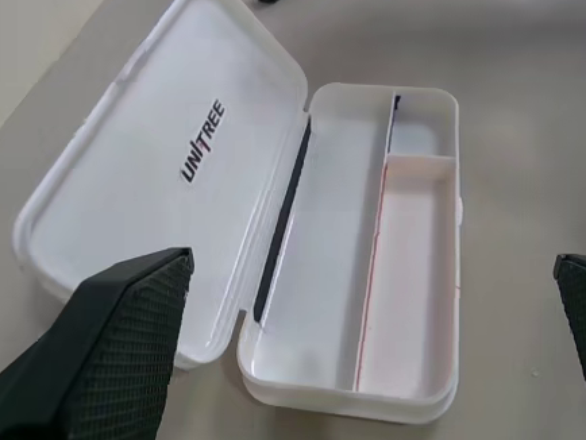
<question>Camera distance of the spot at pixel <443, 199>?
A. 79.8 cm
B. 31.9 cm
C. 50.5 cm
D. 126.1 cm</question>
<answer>B. 31.9 cm</answer>
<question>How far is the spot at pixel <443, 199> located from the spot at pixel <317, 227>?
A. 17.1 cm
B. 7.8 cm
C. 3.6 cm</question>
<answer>B. 7.8 cm</answer>
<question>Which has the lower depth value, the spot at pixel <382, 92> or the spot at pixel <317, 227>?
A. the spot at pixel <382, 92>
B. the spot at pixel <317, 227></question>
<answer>B. the spot at pixel <317, 227></answer>
